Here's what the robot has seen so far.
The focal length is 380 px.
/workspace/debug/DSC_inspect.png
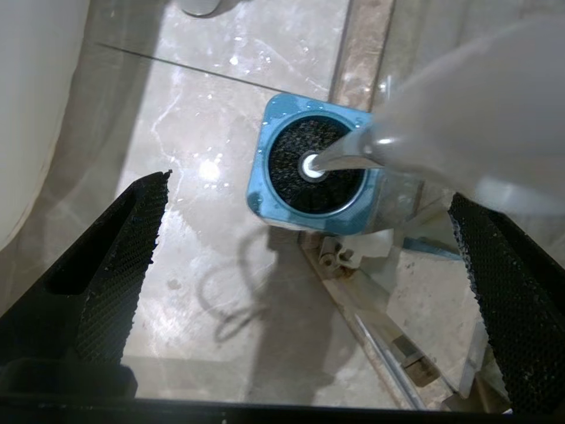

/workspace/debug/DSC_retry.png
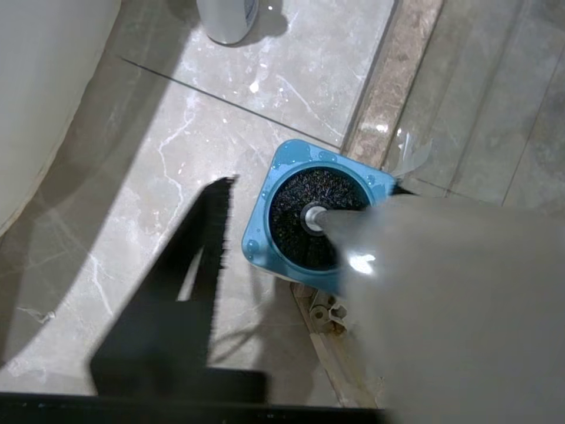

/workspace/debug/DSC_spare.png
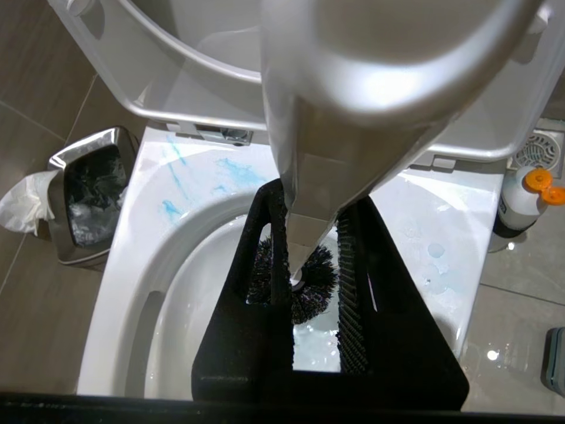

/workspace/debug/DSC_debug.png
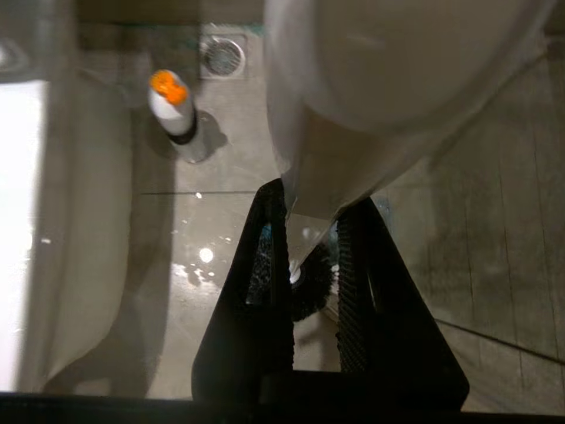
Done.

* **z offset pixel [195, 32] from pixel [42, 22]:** 472 mm
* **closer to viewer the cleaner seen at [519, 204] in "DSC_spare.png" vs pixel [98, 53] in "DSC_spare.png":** Pixel [98, 53] in "DSC_spare.png"
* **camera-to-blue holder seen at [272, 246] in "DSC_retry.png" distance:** 286 mm
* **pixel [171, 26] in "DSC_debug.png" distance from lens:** 795 mm
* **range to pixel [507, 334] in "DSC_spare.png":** 689 mm
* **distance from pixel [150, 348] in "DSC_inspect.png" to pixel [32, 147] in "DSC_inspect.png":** 280 mm
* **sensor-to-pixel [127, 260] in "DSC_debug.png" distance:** 737 mm
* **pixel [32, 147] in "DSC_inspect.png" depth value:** 413 mm
